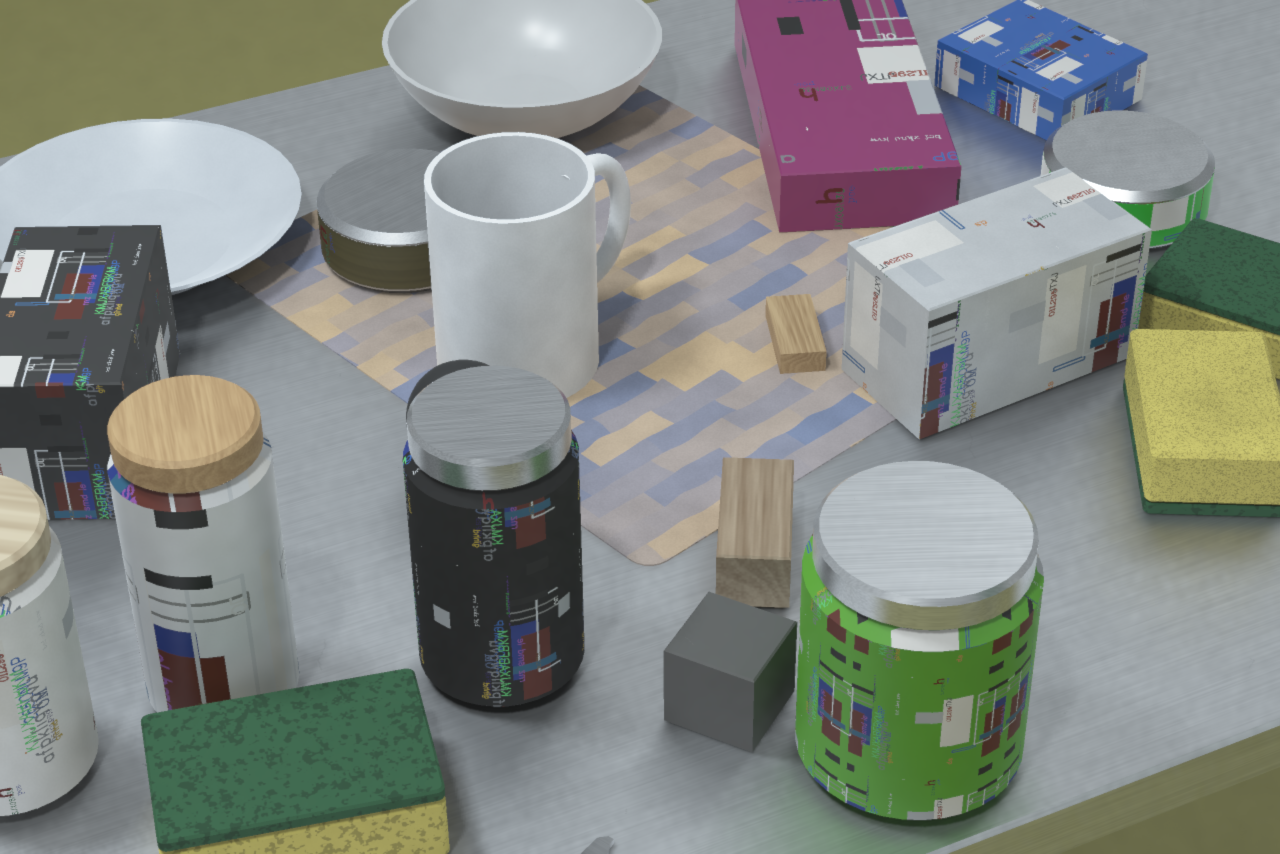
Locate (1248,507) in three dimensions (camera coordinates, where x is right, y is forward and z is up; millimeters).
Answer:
(262, 1072, -35)

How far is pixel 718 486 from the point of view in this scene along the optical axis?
1.094m

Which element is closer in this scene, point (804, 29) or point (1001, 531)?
point (1001, 531)

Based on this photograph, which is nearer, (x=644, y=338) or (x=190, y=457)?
(x=190, y=457)

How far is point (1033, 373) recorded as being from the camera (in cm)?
113.5

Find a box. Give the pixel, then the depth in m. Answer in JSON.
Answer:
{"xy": [78, 353], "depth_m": 1.052}

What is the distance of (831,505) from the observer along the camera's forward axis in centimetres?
91.0

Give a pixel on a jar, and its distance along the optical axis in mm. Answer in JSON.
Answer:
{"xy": [495, 535], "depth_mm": 925}

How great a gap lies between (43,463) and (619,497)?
0.247 m

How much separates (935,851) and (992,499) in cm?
13.3

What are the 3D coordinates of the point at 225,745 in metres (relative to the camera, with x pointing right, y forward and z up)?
(-0.153, 0.921, -0.118)

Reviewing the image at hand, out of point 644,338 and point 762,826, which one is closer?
point 762,826

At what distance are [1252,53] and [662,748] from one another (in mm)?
635

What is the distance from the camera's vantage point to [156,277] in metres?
1.118

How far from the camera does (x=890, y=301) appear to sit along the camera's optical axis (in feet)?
3.611

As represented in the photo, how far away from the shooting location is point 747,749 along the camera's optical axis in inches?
38.01

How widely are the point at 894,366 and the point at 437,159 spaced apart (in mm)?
225

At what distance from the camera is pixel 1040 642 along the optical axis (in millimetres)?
1014

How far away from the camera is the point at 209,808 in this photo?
2.939 feet
